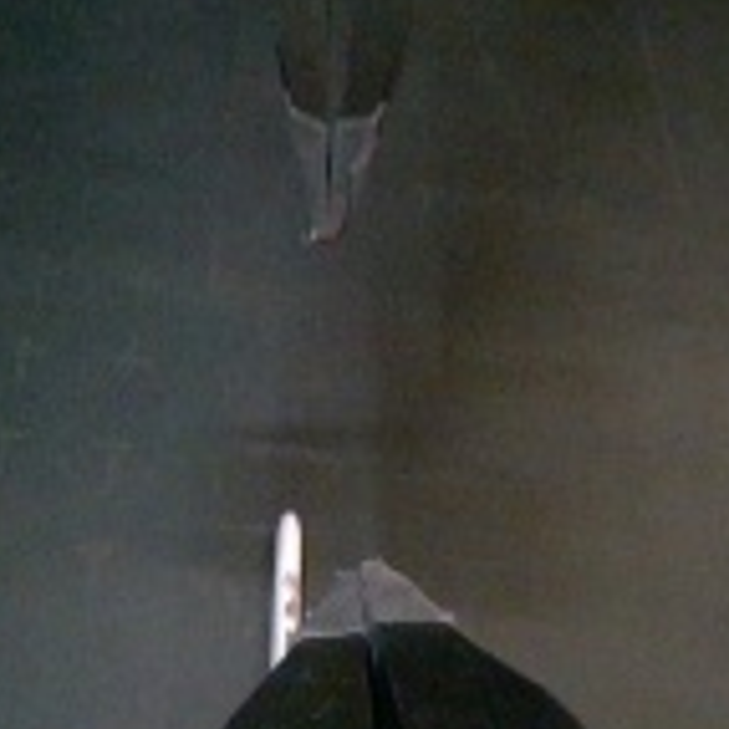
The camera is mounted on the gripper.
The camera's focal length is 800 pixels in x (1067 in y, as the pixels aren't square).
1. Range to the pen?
0.329 meters
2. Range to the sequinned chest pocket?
not in the image
